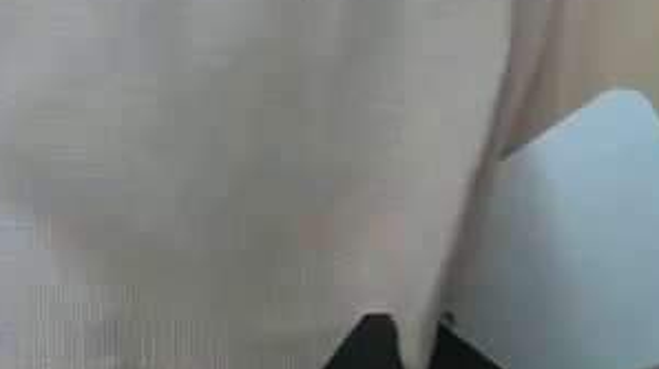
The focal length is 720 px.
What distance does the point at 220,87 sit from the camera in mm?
136

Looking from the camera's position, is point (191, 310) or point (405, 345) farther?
point (191, 310)

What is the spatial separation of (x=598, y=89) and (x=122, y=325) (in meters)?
0.098

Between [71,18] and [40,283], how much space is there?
2.07 inches

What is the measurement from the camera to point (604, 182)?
0.128 metres

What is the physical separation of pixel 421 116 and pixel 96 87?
0.063 meters

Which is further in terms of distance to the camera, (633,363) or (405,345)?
(633,363)

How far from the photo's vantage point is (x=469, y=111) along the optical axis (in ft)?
0.429

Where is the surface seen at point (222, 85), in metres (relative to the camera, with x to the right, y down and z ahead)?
(-0.020, -0.019, 0.136)

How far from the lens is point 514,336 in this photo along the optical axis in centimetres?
12.4

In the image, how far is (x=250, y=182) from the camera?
0.133 m

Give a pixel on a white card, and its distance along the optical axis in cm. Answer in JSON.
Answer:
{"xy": [598, 268], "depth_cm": 12.5}

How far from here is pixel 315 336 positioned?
124mm

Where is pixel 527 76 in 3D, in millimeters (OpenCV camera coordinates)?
(37, -20, 134)

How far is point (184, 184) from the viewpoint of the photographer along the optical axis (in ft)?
0.437

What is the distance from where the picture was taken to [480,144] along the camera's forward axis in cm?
12.9

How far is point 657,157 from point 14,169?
0.394 feet
